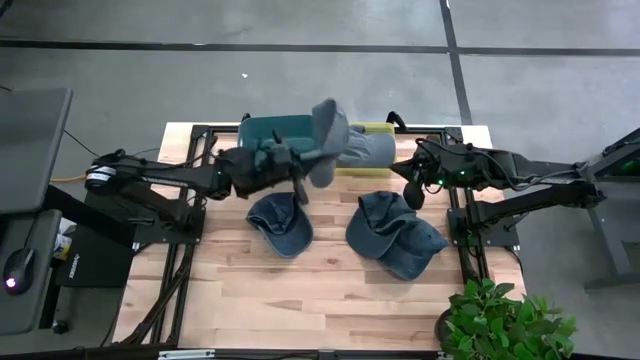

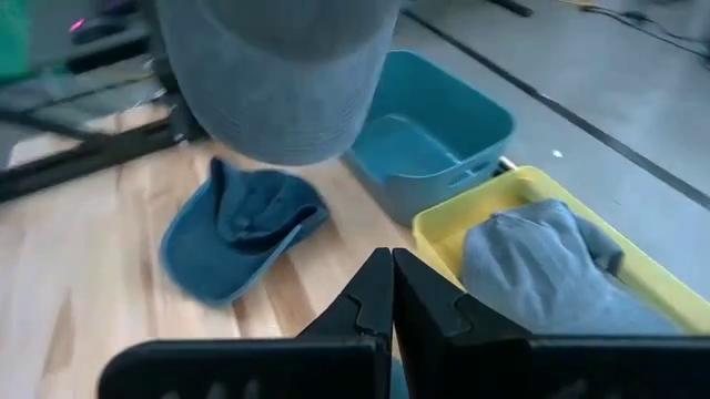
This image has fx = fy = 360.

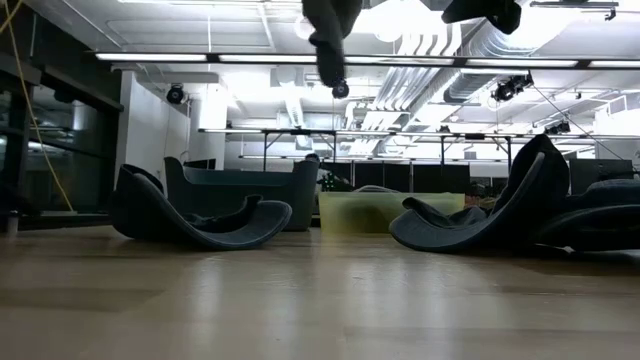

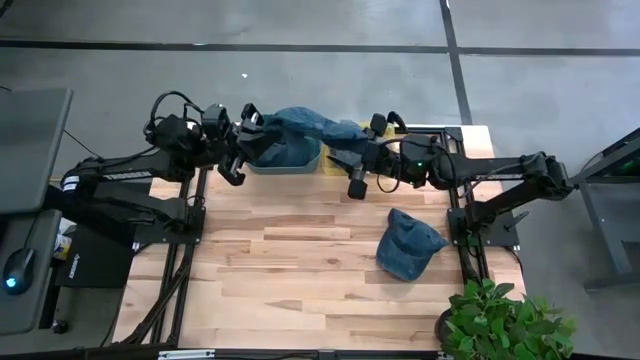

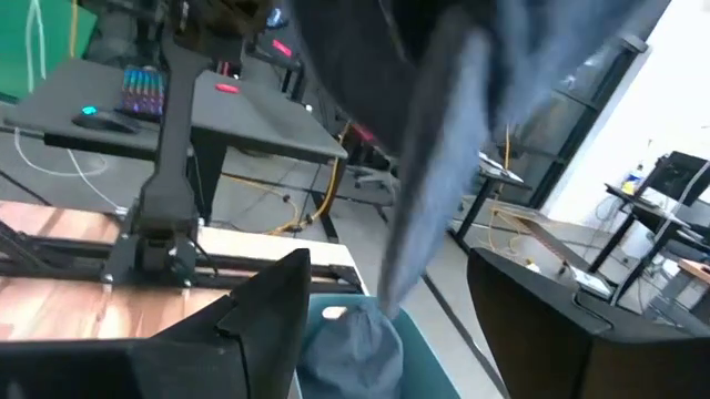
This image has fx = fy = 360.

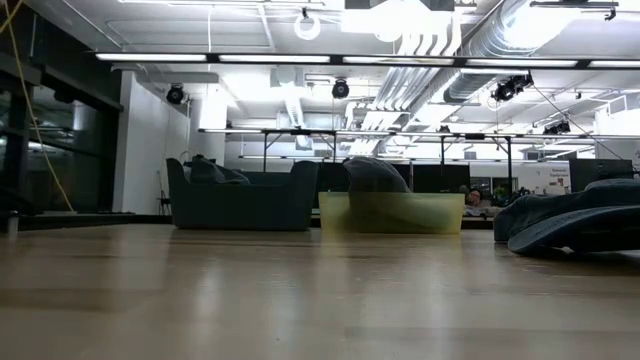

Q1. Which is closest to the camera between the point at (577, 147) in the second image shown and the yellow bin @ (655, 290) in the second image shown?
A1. The yellow bin @ (655, 290) in the second image shown.

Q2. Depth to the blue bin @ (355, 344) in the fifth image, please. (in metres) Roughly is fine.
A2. 0.5 meters.

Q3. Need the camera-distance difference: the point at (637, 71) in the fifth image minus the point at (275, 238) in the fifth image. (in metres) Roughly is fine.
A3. 3.8 meters.

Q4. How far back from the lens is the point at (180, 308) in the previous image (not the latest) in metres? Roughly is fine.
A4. 0.5 meters.

